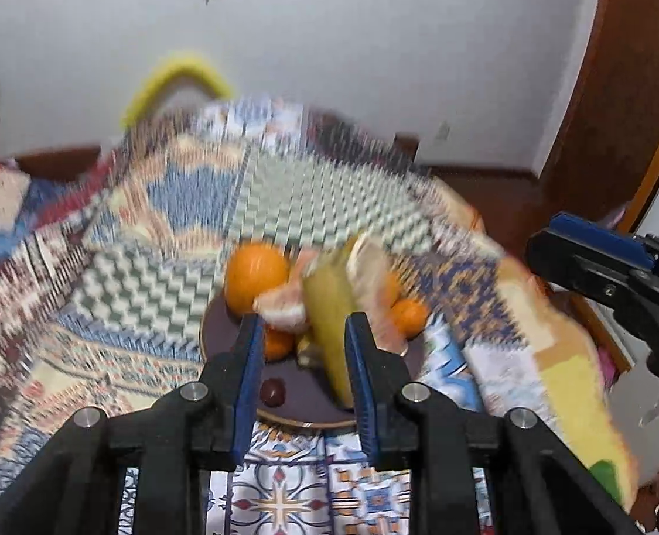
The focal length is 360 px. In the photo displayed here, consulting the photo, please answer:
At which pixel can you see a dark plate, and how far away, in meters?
[307, 400], 0.262 meters

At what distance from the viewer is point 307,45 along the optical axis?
1.224 meters

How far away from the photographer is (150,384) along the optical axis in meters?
0.244

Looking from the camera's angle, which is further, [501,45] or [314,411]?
[501,45]

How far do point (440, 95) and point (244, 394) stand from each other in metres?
1.789

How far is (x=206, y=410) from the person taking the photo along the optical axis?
0.075 m

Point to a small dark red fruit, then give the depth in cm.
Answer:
(273,392), 26.0 cm

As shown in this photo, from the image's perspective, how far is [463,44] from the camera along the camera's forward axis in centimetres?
137.1

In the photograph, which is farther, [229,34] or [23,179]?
[229,34]

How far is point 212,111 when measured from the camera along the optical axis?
55.5 centimetres

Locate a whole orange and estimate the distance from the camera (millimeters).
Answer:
[257, 276], 286 millimeters

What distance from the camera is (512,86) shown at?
63.39 inches

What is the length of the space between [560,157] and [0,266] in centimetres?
248.7

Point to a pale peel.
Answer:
(366,264)

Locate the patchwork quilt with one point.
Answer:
(165, 219)

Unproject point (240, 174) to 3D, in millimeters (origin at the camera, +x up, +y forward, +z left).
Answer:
(131, 487, 126)

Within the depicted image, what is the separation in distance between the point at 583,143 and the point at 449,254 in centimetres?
194.9

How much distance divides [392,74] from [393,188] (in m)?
1.134

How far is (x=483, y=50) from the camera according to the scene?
1412 millimetres

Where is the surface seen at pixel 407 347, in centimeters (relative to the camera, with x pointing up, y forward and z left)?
(-7.0, 30.4, -6.8)

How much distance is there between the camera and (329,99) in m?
1.426

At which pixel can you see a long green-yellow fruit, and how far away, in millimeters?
(333,324), 241 millimeters

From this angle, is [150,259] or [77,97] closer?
[150,259]
